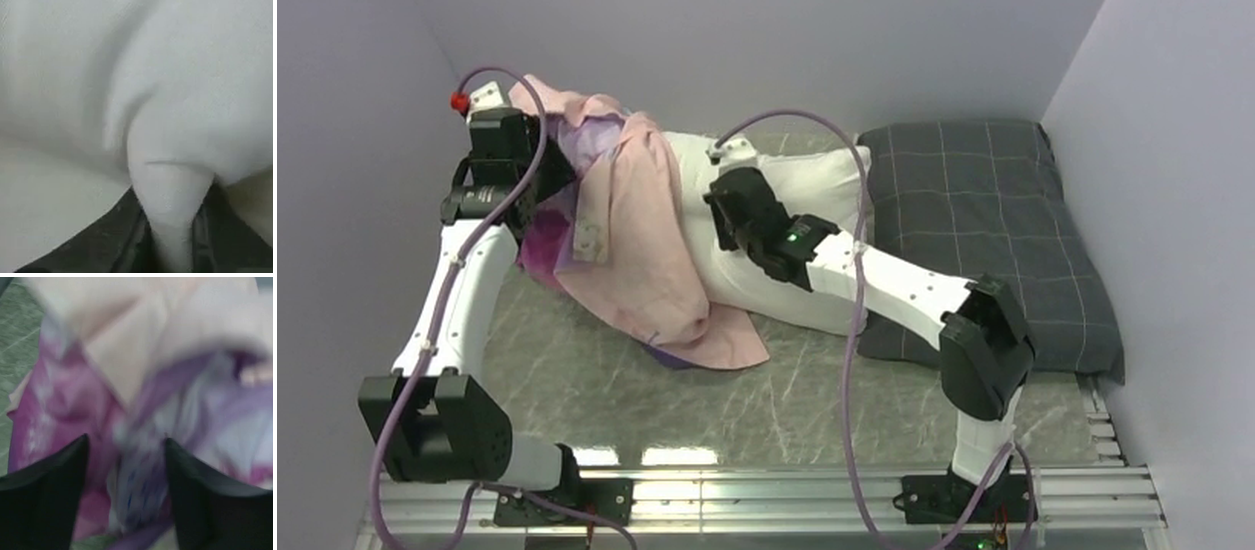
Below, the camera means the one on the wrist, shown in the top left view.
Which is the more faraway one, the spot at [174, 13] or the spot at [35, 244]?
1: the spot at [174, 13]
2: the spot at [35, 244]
2
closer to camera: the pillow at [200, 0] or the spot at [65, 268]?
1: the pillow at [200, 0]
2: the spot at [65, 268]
2
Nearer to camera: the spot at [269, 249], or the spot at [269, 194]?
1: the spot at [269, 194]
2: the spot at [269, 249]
2
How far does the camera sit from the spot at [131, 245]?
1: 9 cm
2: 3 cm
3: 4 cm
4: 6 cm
1
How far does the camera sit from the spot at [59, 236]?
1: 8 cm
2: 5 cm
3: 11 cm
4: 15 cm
4
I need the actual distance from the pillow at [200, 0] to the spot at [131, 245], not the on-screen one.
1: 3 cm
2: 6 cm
2
